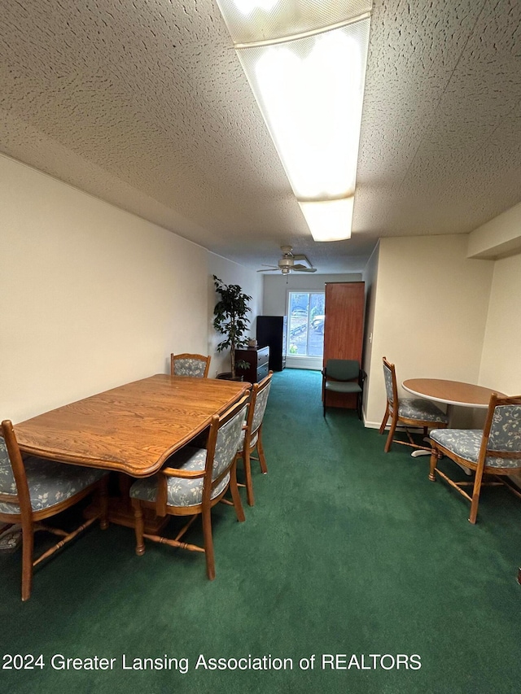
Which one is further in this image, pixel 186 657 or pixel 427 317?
pixel 427 317

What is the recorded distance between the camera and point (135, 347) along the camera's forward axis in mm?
2682

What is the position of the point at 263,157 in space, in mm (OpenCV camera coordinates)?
(17, -1099, 1525)

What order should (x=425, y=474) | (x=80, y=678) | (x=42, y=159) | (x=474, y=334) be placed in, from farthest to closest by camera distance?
(x=474, y=334) > (x=425, y=474) > (x=42, y=159) > (x=80, y=678)

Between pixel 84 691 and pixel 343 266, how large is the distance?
5.70 m

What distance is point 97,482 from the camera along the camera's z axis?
1671mm

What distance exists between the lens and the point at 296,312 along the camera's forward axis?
689cm

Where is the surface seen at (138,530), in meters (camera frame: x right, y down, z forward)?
(-0.73, 1.10, 1.58)

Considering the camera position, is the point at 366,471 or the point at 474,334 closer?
the point at 366,471

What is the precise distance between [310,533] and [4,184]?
2.93 meters

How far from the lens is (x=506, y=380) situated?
254 centimetres

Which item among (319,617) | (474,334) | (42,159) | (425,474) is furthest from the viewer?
(474,334)

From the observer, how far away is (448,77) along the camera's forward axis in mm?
968

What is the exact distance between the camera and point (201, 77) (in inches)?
39.5

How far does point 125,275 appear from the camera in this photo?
2.51m

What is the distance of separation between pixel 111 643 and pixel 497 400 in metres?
2.51

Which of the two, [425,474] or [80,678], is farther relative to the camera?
[425,474]

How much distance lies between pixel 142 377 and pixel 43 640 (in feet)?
6.27

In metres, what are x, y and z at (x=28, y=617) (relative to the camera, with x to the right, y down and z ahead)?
(-1.11, 1.30, 1.26)

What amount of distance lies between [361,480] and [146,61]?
2941mm

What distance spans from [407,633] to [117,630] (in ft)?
4.42

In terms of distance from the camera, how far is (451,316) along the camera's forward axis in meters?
3.06

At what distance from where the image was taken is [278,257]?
179 inches
